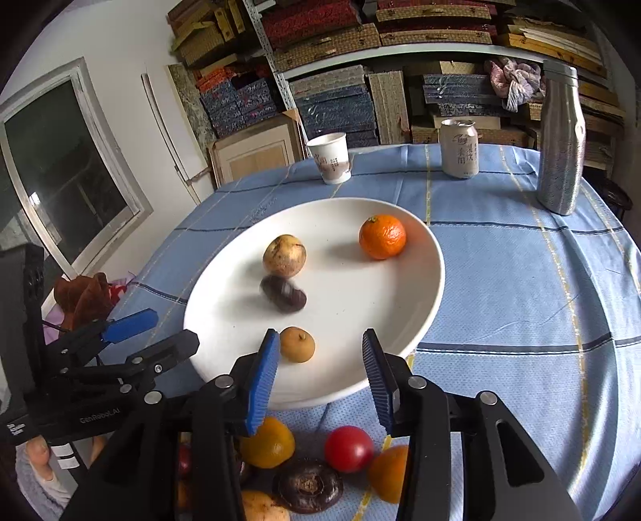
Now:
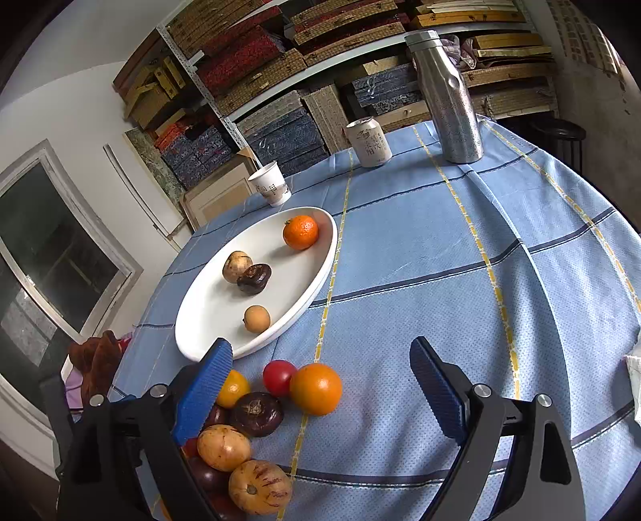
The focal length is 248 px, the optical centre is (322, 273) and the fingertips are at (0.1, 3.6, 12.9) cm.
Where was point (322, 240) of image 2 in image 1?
[411, 257]
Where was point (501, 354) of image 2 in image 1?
[574, 450]
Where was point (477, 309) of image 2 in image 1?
[566, 400]
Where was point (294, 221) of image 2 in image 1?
[380, 221]
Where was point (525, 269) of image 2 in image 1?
[611, 368]
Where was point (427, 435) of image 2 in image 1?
out of view
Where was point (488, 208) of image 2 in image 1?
[585, 282]
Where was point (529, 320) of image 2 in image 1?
[601, 422]
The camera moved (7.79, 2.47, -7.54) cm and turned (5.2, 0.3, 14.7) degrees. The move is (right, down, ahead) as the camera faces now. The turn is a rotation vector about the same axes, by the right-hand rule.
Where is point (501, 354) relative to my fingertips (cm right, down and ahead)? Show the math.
Same point in image 1: (574, 450)
Lens distortion: too large to triangulate
Depth ≈ 12.7 cm
Right of the camera ≈ 12.0 cm
Down from the camera ≈ 5.4 cm
From the fingertips = (right, down, depth) - fingertips = (12.0, 5.4, 12.7) - (0.1, 3.6, 12.9) = (11.9, 1.8, -0.2) cm
Between the fingers? no
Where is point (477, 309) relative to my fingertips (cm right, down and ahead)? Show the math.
Same point in image 1: (566, 400)
Lens distortion: too large to triangulate
Depth ≈ 16.1 cm
Right of the camera ≈ 11.9 cm
Down from the camera ≈ 2.8 cm
From the fingertips = (right, down, depth) - fingertips = (11.9, 2.8, 16.1) - (0.1, 3.6, 12.9) = (11.8, -0.8, 3.2) cm
Between the fingers? no
